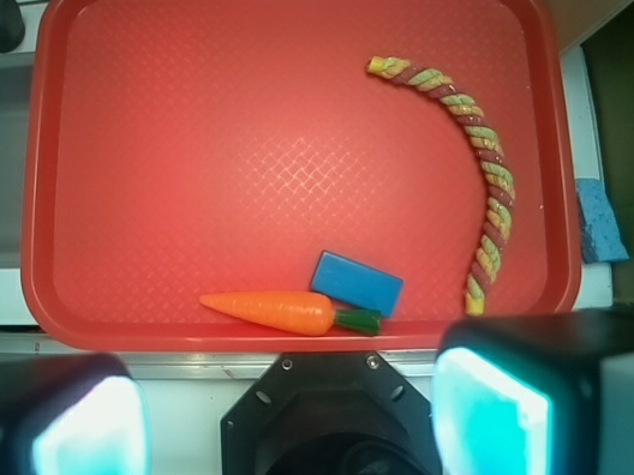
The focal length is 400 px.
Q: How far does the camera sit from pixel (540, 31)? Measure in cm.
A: 32.1 centimeters
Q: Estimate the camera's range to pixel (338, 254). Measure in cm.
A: 29.7 centimeters
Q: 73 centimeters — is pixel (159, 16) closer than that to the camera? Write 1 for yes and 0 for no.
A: 1
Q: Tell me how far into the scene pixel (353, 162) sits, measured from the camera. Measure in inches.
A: 12.2 inches
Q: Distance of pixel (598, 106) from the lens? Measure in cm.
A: 33.4 centimeters
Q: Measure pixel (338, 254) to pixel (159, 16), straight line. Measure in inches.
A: 9.7 inches
